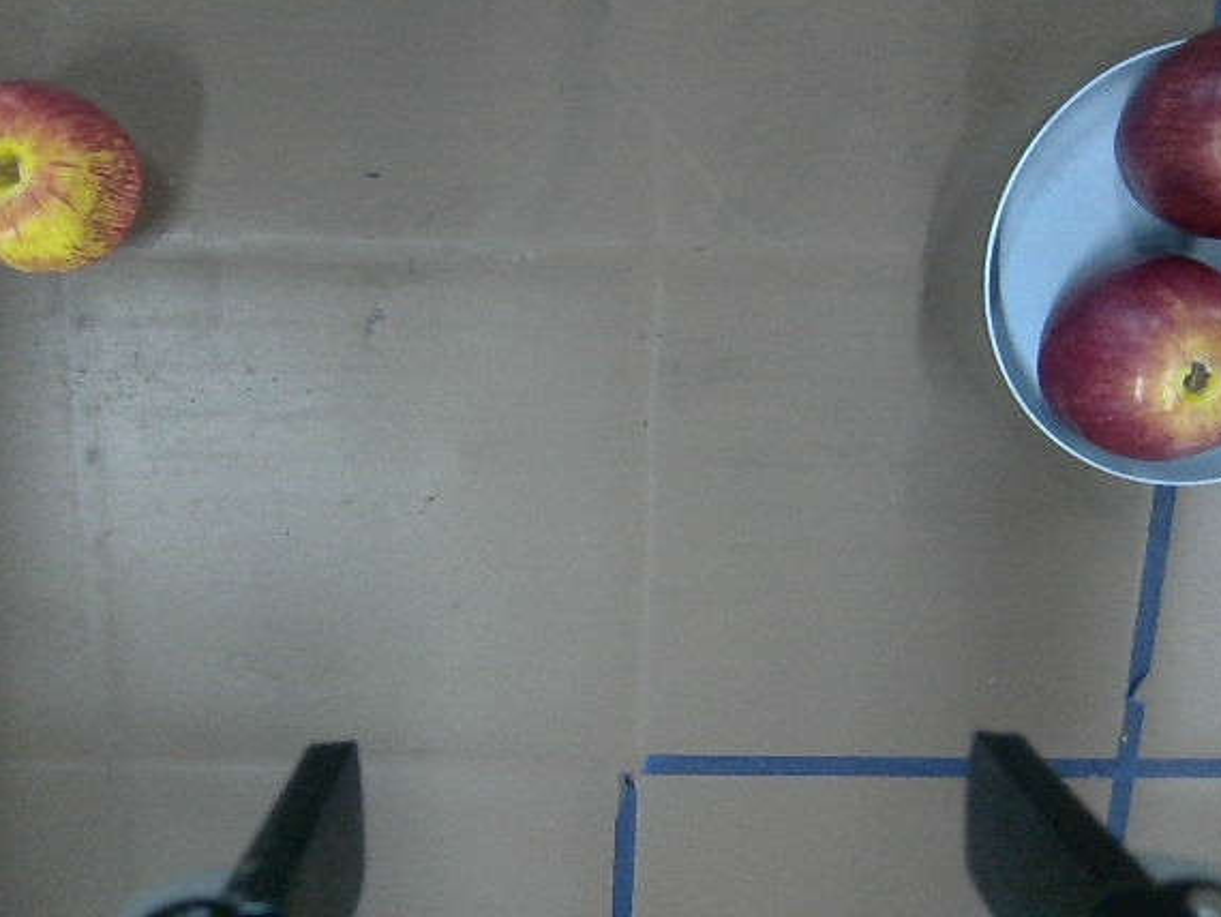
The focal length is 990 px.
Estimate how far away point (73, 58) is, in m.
0.403
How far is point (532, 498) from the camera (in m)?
0.441
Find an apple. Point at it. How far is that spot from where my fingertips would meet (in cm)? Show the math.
Where the fingertips would meet: pixel (660, 768), depth ≈ 16.0 cm
Apple: pixel (35, 176), depth ≈ 35.3 cm
Ahead = object depth - fingertip depth = 35.3 - 16.0 = 19.3 cm
Right of the fingertips ≈ -21.0 cm
Down from the fingertips ≈ -13.9 cm
Distance = √(ahead² + right² + down²) = √(19.3² + (-21.0)² + (-13.9)²) = 31.7 cm
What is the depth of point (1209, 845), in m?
0.479
